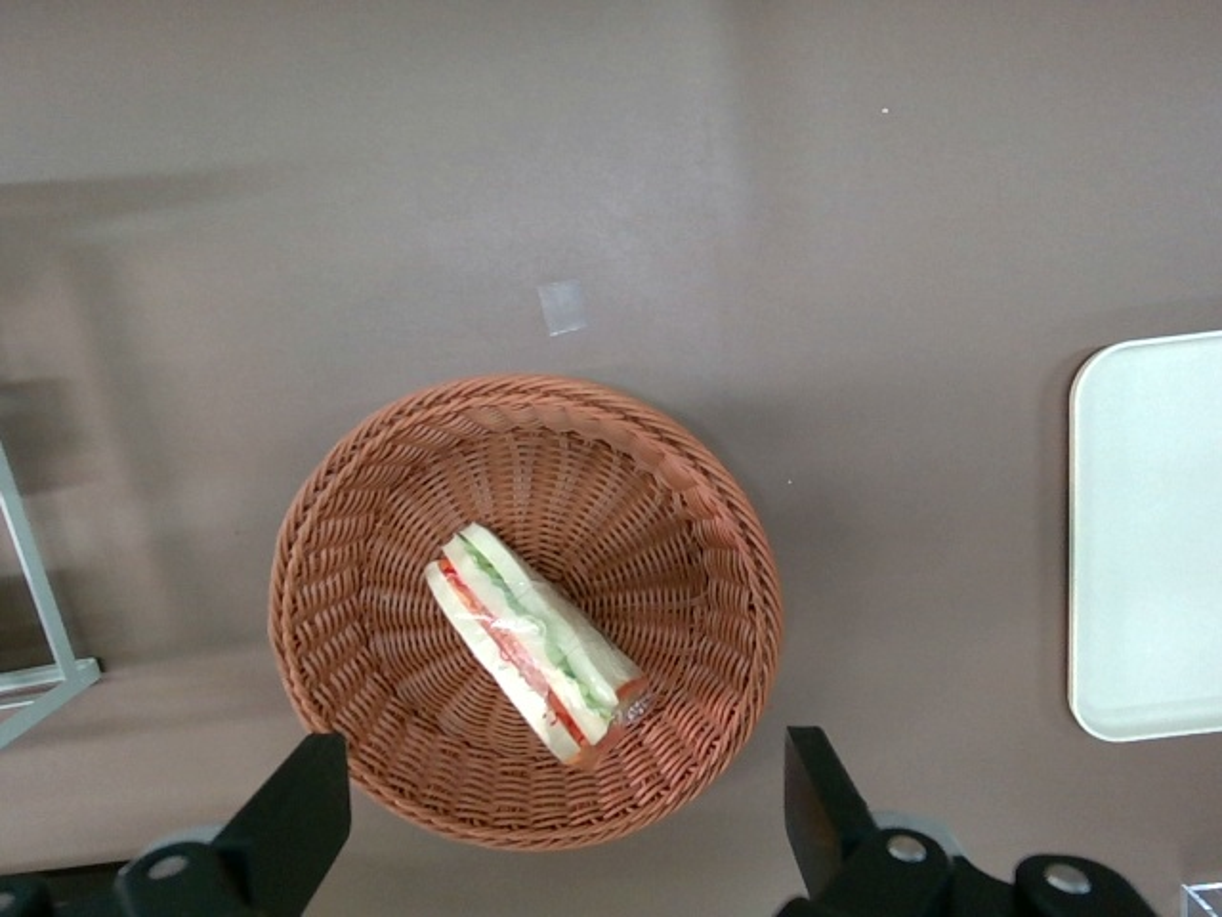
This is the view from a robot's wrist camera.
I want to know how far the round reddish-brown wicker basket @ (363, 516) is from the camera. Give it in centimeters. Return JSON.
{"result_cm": 45.1}
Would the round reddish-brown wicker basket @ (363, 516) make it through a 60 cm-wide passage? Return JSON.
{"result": true}
